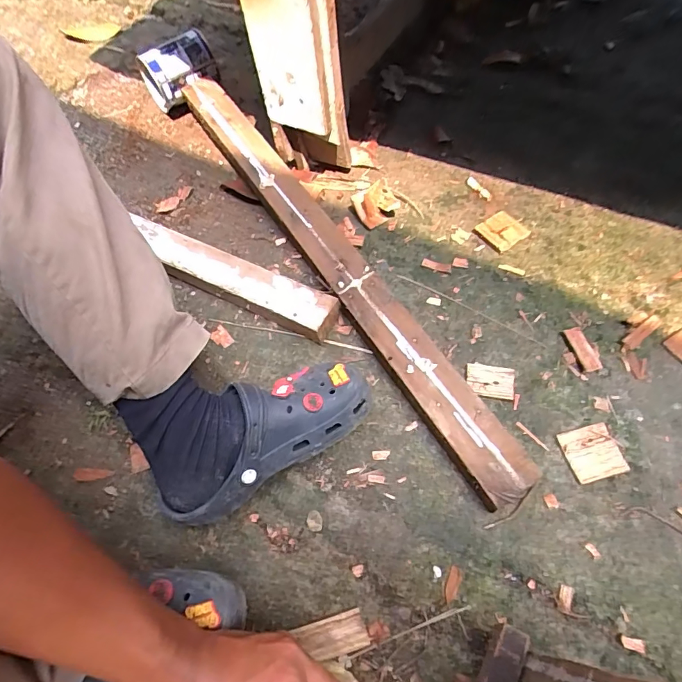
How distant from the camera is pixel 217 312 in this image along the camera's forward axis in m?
0.649

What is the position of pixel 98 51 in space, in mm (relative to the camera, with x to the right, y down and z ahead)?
(-562, -670, 1024)

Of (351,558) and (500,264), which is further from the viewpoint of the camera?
(500,264)

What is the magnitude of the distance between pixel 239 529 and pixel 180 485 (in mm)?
97

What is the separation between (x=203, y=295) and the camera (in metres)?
0.666

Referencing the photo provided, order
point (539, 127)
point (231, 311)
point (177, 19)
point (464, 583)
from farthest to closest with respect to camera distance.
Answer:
point (177, 19) > point (539, 127) > point (231, 311) > point (464, 583)

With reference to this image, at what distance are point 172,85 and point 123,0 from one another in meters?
0.537

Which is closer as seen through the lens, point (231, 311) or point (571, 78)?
point (231, 311)

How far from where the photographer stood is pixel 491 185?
2.401 ft

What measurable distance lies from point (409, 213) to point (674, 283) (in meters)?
0.389

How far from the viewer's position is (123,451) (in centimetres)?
54.7

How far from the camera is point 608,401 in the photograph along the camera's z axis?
1.781 ft

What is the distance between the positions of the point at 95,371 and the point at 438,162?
629 millimetres

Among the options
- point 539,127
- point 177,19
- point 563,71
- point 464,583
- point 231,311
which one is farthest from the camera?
point 177,19

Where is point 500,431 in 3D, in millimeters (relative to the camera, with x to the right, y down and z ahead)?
(174, 99, 483)

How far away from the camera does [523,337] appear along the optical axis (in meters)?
0.592

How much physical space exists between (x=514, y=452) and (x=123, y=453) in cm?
46.0

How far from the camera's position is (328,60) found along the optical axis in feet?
1.924

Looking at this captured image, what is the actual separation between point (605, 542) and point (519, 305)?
0.301 meters

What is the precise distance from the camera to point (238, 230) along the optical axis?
74.5cm

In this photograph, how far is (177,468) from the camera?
0.444 meters

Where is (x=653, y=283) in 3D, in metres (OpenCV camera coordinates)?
(0.440, -0.081, 0.622)
